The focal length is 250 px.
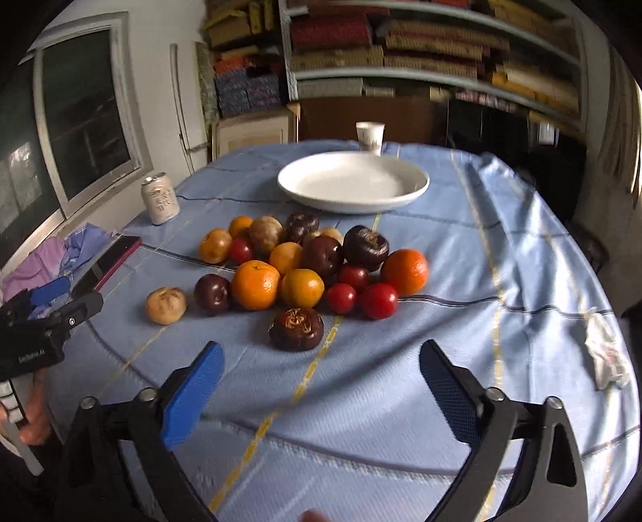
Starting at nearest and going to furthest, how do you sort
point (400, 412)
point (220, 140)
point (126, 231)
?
1. point (400, 412)
2. point (126, 231)
3. point (220, 140)

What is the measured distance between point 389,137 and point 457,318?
1.326 metres

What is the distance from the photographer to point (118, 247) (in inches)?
13.17

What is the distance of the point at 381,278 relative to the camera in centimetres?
21.8

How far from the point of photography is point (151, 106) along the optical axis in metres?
0.929

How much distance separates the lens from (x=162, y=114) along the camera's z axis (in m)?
1.024

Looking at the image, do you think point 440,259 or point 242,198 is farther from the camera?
point 242,198

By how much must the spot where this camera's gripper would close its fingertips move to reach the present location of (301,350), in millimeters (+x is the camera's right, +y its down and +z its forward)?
(-17, 22, 52)

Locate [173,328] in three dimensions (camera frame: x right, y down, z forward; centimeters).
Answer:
(-14.6, 5.3, 20.6)

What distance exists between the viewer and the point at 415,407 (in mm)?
140

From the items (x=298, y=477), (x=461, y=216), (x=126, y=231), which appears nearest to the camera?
(x=298, y=477)

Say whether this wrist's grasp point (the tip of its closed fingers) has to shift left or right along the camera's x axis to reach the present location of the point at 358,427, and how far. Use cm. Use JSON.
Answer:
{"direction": "right", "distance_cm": 2.1}

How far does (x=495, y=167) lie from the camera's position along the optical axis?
1.587 ft

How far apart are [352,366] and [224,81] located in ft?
6.312

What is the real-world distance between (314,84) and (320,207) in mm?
1334

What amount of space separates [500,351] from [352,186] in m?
0.347

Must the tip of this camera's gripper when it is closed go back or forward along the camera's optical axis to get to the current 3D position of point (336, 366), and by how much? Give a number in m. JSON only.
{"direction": "forward", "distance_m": 0.042}

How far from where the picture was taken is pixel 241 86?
4.158 feet

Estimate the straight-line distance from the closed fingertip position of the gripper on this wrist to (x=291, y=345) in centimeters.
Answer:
5.8

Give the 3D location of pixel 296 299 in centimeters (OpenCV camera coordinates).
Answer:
(-2.2, 2.1, 20.5)

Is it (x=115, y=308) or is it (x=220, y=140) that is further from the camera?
(x=220, y=140)

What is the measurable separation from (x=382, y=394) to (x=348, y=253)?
123 mm

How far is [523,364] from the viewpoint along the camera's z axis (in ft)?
0.484

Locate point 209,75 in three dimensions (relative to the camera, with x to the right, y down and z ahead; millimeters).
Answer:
(-802, -1403, 1182)

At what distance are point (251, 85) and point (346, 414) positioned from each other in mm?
1819

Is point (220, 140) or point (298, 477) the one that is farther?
point (220, 140)

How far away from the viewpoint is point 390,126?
116.6 cm
